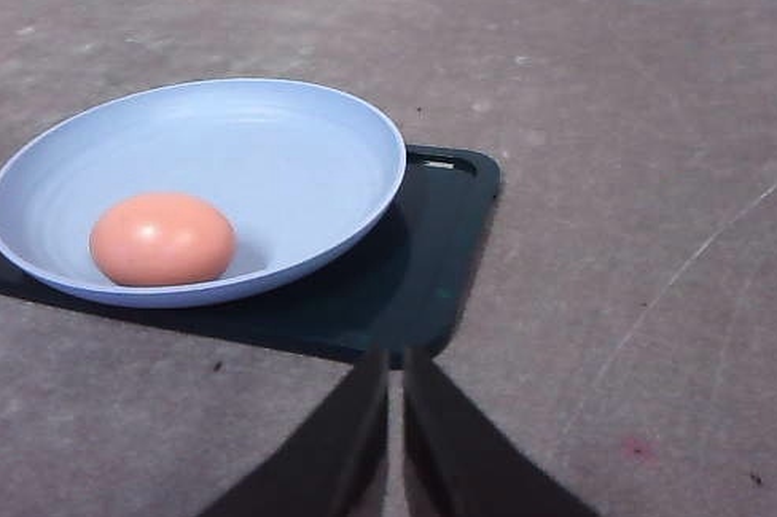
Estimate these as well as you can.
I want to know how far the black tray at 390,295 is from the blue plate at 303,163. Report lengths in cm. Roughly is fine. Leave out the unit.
11
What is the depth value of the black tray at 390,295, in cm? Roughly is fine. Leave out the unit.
31
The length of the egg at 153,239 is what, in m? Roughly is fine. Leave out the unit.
0.06
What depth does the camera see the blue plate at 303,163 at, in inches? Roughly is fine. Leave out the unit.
16
